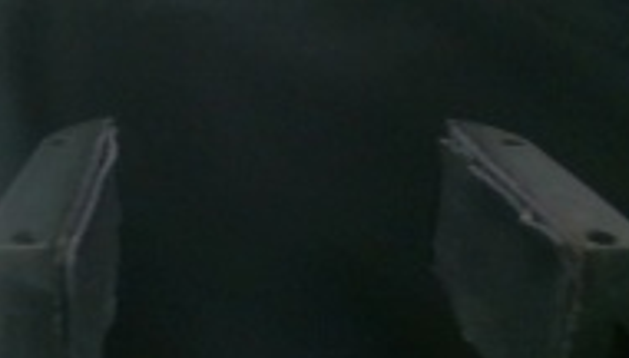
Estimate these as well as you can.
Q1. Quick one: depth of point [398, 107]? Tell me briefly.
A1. 16.0 cm from the camera.

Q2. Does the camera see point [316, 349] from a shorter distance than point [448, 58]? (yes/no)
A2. yes

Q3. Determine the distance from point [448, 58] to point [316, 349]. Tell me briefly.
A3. Estimated: 8.0 cm.

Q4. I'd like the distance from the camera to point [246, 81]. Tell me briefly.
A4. Roughly 16.1 cm.

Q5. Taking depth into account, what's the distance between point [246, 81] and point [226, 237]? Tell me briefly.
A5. Estimated: 4.2 cm.

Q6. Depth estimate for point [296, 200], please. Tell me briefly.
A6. Close to 14.2 cm.

